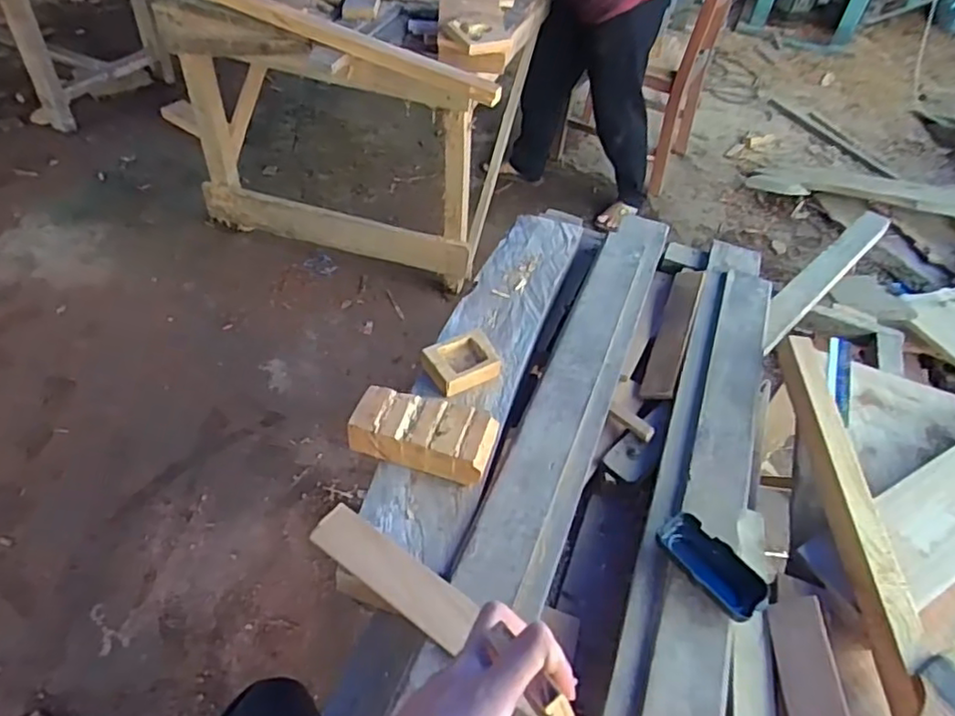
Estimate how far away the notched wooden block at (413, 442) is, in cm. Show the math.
Endpoints: (352, 413), (491, 455)
Physical span ≈ 16.1 cm
Apparent span = sqrt((491 - 352)^2 + (455 - 413)^2) = 145 px
Focal length ≈ 630 px
Depth = focal length * physical span / apparent span = 630 * 16.1 / 145 = 70.0 cm
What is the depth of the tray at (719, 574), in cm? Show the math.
Endpoints: (668, 520), (757, 608)
Physical span ≈ 12.7 cm
Apparent span = sqrt((757 - 668)^2 + (608 - 520)^2) = 125 px
Depth = focal length * physical span / apparent span = 630 * 12.7 / 125 = 64.0 cm
